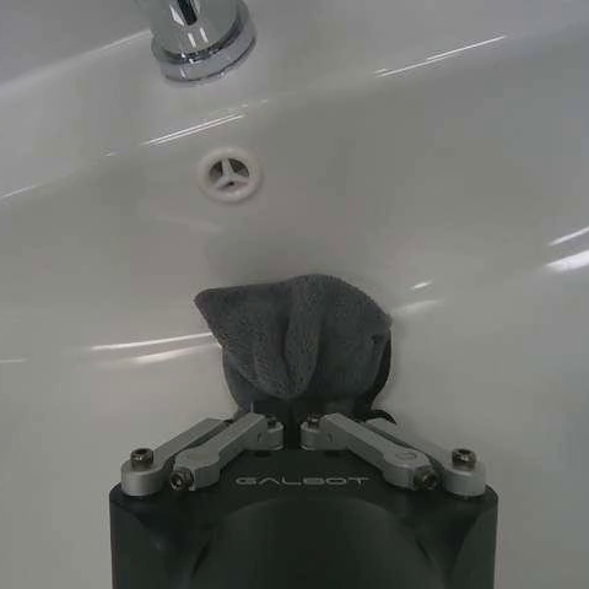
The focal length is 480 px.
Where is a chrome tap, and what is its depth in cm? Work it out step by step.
Location: (196, 32)
Edges: (151, 41), (254, 41)
Size in pixels = 254 - 151 = 103 px
Actual size: about 4.7 cm
Distance from the camera = focal length * actual size / size in pixels = 480 * 4.7 / 103 = 21.9 cm
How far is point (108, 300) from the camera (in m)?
0.26
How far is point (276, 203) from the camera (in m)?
0.22
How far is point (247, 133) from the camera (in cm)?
20.4
